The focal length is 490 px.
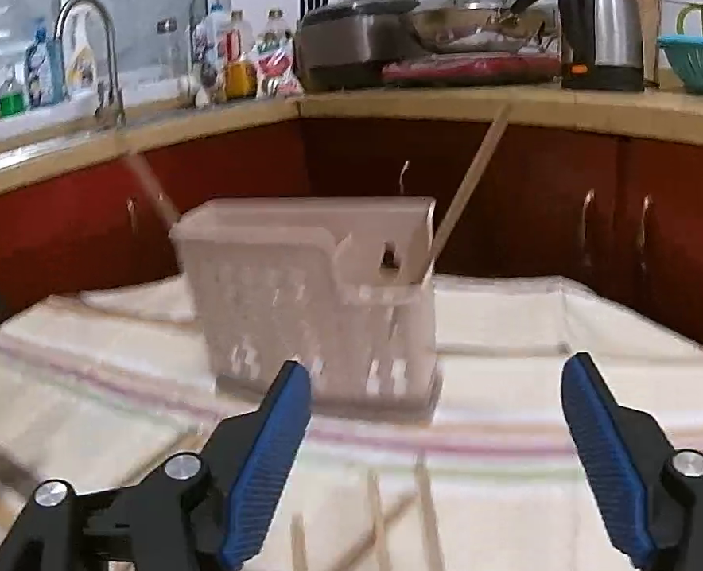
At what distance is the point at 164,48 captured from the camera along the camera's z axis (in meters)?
1.373

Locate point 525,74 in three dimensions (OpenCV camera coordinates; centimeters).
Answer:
(33.2, -41.5, 84.8)

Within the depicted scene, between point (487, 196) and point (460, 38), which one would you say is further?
point (460, 38)

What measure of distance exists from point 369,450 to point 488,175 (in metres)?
0.509

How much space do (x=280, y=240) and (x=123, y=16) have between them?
1.516 metres

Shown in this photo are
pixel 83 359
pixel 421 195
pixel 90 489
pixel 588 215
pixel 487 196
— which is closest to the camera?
pixel 90 489

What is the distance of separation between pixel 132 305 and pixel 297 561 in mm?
463

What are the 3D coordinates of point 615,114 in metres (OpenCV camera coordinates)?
(0.315, -0.206, 0.499)

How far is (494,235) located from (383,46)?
59.0 cm

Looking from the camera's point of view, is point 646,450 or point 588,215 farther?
point 588,215

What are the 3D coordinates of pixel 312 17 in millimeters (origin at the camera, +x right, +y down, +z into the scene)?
(-117, -645, 1059)

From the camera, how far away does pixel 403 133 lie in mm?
811

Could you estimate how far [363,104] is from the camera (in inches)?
33.73

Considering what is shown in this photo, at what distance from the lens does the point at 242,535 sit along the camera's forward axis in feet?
0.241

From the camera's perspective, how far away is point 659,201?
505 millimetres

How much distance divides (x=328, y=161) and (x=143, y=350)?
0.655 m

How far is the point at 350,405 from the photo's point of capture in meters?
0.347

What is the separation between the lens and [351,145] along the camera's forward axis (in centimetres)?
93.3

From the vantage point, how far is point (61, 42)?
1109 mm

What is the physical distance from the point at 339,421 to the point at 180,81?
1.295 meters

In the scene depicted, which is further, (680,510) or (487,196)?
(487,196)

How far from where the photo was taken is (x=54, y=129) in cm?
115.0

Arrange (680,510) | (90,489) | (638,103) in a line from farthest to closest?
(638,103) → (90,489) → (680,510)
